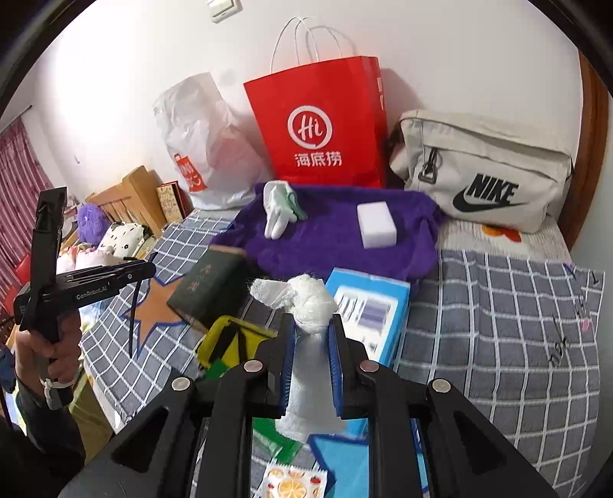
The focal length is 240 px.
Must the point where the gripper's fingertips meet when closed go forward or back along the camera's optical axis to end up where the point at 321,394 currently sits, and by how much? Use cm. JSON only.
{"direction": "back", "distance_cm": 2.0}

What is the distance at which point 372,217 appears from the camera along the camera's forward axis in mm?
351

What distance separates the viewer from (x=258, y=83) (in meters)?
0.332

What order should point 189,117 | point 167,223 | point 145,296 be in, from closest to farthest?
point 189,117
point 145,296
point 167,223

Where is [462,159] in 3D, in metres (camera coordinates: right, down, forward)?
(0.234, -0.158, 0.287)

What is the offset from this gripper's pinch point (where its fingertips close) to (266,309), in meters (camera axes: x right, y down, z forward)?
(-0.063, 0.030, 0.187)

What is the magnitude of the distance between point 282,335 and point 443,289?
0.838 feet

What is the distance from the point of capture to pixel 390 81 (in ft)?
1.122

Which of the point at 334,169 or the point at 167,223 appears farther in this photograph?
the point at 167,223

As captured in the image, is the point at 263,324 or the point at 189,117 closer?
the point at 263,324

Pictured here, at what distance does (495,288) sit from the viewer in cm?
25.2

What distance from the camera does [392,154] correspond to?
390mm

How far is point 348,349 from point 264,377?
0.112 feet

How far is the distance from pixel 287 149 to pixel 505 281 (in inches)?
17.34

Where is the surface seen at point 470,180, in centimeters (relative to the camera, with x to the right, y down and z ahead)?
(24.8, -12.6, 29.3)

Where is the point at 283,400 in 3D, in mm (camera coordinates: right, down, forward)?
(-9, 43, 64)

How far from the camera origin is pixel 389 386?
0.064 m

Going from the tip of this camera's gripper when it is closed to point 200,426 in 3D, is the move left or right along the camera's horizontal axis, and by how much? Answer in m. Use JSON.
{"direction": "left", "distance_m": 0.036}

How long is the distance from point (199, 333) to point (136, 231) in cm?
112.9

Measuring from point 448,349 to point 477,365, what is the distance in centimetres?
4.0

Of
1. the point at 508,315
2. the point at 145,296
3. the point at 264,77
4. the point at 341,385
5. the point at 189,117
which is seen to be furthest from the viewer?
the point at 145,296

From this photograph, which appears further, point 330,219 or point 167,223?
point 167,223

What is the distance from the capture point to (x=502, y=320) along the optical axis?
0.714ft

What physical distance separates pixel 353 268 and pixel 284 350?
254 millimetres

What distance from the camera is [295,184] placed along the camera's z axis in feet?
1.567

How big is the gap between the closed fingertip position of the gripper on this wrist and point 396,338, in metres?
0.111

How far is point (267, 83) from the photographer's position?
0.327 metres
